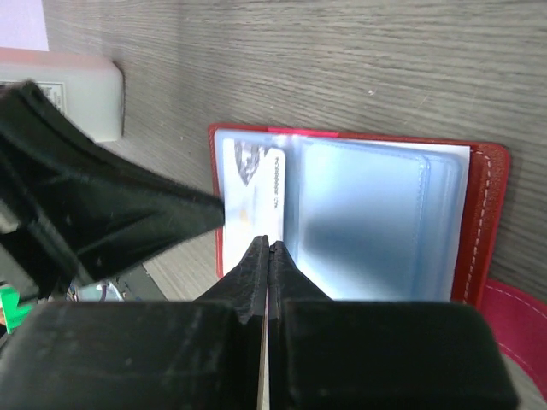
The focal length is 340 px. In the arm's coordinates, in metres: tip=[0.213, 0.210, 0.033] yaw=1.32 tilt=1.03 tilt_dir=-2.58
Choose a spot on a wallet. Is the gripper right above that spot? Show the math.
Wallet: pixel (489, 160)
Spot straight below the gripper: (294, 237)
Offset right in the image ≈ 0.076 m
Offset up in the image ≈ 0.043 m
Image right, in the arm's axes = (cos(yaw), sin(yaw)) = (cos(1.32), sin(1.32)) = (0.248, 0.969)
Image up, in the arm's axes = (-sin(yaw), cos(yaw)) = (-0.969, 0.248)
Move = offset right × image right + offset up × image up = 0.076 × (0.248, 0.969) + 0.043 × (-0.969, 0.248) = (-0.023, 0.084) m
New position = tip + move = (0.213, 0.210) + (-0.023, 0.084) = (0.190, 0.294) m
Length of the move = √((-0.023)² + 0.084²) = 0.087 m
Lined up (within 0.02 m)? 0.087 ≥ 0.02, so no
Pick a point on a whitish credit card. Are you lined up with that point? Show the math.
Whitish credit card: pixel (253, 166)
Spot straight below the gripper: (294, 237)
Offset right in the image ≈ -0.029 m
Offset up in the image ≈ 0.031 m
Image right, in the arm's axes = (cos(yaw), sin(yaw)) = (cos(1.32), sin(1.32)) = (0.248, 0.969)
Image up, in the arm's axes = (-sin(yaw), cos(yaw)) = (-0.969, 0.248)
Move = offset right × image right + offset up × image up = -0.029 × (0.248, 0.969) + 0.031 × (-0.969, 0.248) = (-0.037, -0.020) m
New position = tip + move = (0.213, 0.210) + (-0.037, -0.020) = (0.176, 0.190) m
Length of the move = √((-0.037)² + (-0.020)²) = 0.042 m
Lined up (within 0.02 m)? 0.042 ≥ 0.02, so no
